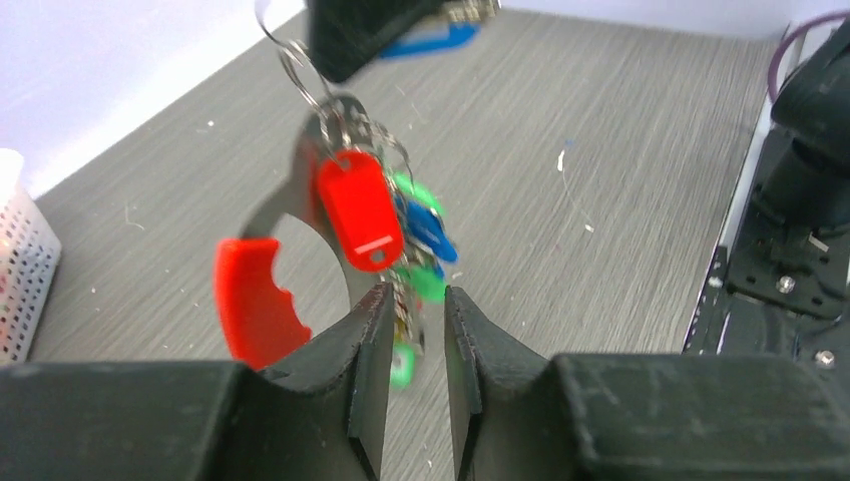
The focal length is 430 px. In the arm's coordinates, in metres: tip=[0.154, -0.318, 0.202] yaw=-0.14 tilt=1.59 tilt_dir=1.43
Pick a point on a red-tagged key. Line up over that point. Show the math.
Red-tagged key: at (352, 189)
Spot straight below the gripper: (461, 450)
Offset right in the image ~ -0.016 m
Offset up in the image ~ 0.023 m
Image right, in the arm's axes = (cos(yaw), sin(yaw)) = (cos(-0.14), sin(-0.14)) = (0.990, -0.140)
Image up, in the arm's axes = (-sin(yaw), cos(yaw)) = (0.140, 0.990)
Move = offset right * image right + offset up * image up = -0.016 * (0.990, -0.140) + 0.023 * (0.140, 0.990) = (-0.013, 0.025) m
New position = tip + move = (0.154, -0.318) + (-0.013, 0.025) = (0.141, -0.293) m
Distance to move = sqrt((-0.013)**2 + 0.025**2) = 0.028 m
Already lined up (within 0.02 m)? 0.028 >= 0.02, so no
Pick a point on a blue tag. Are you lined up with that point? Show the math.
Blue tag: at (420, 44)
Spot straight below the gripper: (461, 450)
Offset right in the image ~ 0.012 m (as if seen from straight overhead; perspective puts the point's pixel left of the landing spot)
Offset up in the image ~ 0.035 m
Image right, in the arm's axes = (cos(yaw), sin(yaw)) = (cos(-0.14), sin(-0.14)) = (0.990, -0.140)
Image up, in the arm's axes = (-sin(yaw), cos(yaw)) = (0.140, 0.990)
Move = offset right * image right + offset up * image up = 0.012 * (0.990, -0.140) + 0.035 * (0.140, 0.990) = (0.017, 0.033) m
New position = tip + move = (0.154, -0.318) + (0.017, 0.033) = (0.171, -0.285) m
Distance to move = sqrt(0.017**2 + 0.033**2) = 0.037 m
Lined up (within 0.02 m)? 0.037 >= 0.02, so no
